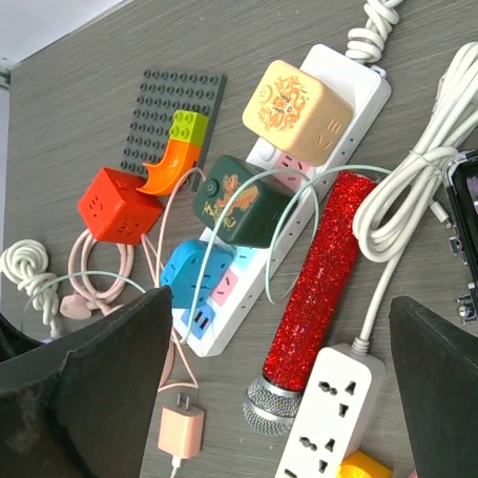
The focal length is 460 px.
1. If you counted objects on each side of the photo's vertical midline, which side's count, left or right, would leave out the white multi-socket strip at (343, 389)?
left
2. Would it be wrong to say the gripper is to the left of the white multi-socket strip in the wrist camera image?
no
